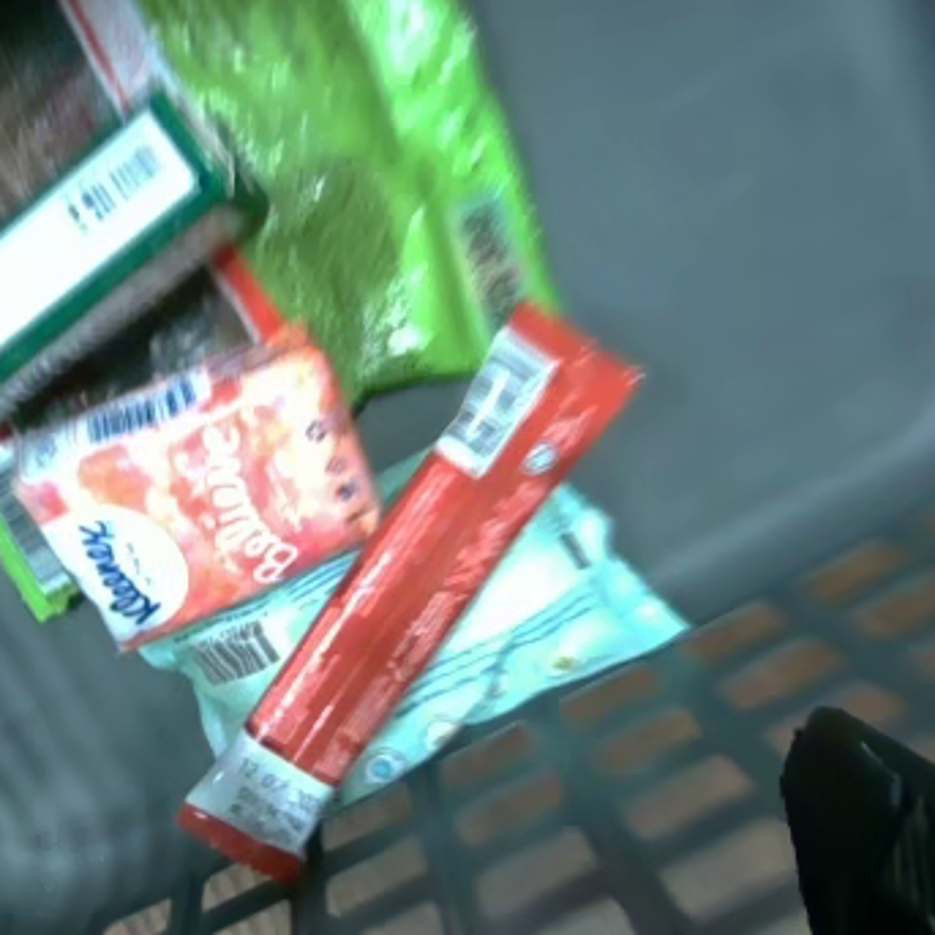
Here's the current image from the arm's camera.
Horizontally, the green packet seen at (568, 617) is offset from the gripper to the right.
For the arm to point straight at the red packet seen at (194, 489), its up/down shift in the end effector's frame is 2.2 centimeters down.
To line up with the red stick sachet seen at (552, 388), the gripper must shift right.
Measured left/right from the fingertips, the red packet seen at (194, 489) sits 4.2 centimeters to the left.
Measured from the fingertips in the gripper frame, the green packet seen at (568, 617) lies 4.6 centimeters to the right, 6.4 centimeters down and 11.1 centimeters forward.
